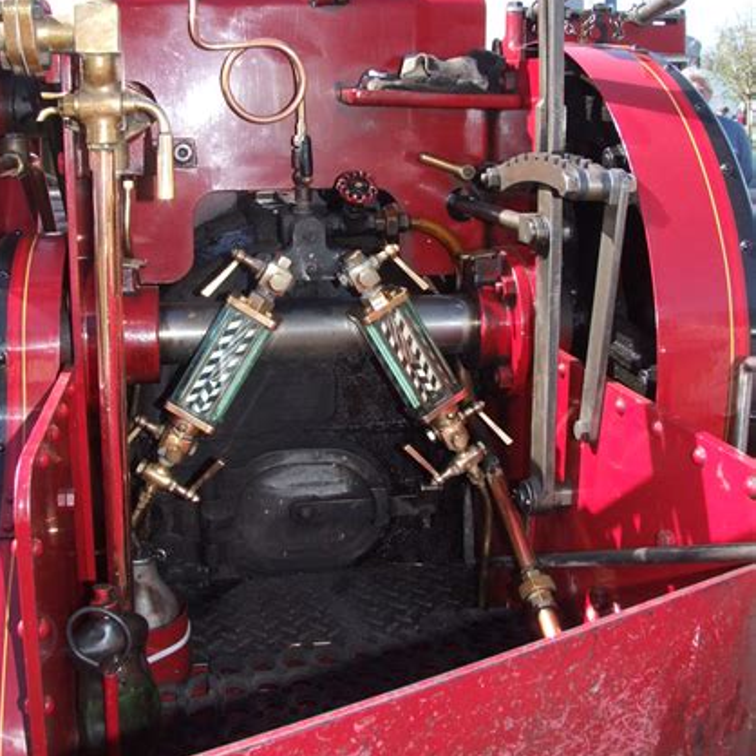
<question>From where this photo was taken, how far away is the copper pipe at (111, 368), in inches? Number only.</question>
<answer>78.6</answer>
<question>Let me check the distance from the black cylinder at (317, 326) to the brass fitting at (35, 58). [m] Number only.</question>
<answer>0.766</answer>
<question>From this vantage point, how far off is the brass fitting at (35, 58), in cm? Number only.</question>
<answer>190.3</answer>
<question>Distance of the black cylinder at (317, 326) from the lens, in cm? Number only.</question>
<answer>240.3</answer>
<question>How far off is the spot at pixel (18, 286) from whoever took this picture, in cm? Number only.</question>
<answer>218.4</answer>
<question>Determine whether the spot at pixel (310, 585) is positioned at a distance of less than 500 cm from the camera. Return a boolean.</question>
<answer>true</answer>
